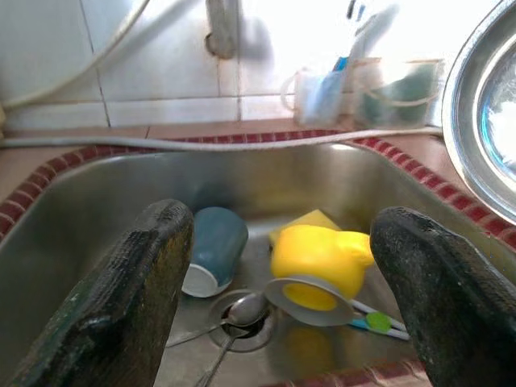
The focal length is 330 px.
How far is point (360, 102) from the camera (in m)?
0.426
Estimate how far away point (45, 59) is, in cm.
40.4
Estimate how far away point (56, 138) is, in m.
0.391
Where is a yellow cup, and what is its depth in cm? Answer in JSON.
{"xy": [318, 258], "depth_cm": 32.6}
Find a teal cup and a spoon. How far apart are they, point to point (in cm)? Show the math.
Teal cup: pixel (214, 247), depth ~ 37.5 cm
Spoon: pixel (241, 310), depth ~ 37.9 cm
Offset in the image plane ~ 8.1 cm
Depth offset = 37.9 - 37.5 = 0.4 cm
Total distance = sqrt(offset in the image plane**2 + depth offset**2) = sqrt(8.1**2 + 0.4**2) = 8.1 cm
